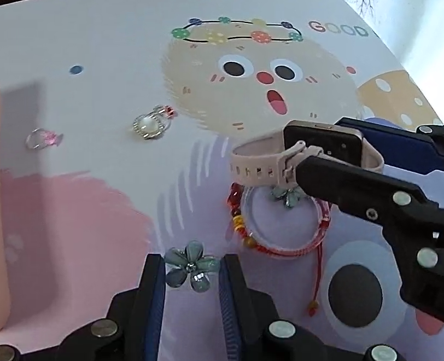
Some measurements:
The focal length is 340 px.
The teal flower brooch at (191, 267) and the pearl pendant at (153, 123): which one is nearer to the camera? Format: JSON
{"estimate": "teal flower brooch"}
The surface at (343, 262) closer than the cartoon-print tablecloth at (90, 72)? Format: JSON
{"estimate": true}
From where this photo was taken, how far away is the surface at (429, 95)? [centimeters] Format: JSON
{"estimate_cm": 30.9}
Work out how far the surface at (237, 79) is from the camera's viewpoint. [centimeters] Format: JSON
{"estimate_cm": 26.3}
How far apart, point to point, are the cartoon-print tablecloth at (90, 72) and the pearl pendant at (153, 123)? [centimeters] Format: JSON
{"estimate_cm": 7.7}
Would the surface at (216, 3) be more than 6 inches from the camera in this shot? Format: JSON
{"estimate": true}
